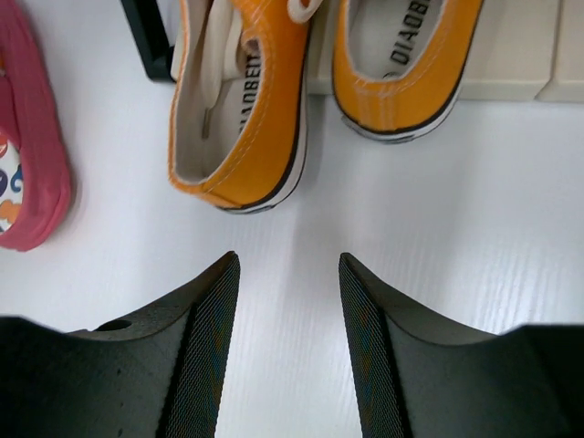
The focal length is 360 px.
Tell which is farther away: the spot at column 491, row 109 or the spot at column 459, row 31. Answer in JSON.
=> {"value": "spot at column 491, row 109"}
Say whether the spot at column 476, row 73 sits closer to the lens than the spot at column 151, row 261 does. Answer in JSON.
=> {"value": true}
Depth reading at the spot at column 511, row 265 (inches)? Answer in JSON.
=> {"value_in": 8.3}
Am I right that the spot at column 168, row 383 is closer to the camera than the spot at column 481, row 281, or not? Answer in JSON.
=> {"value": true}
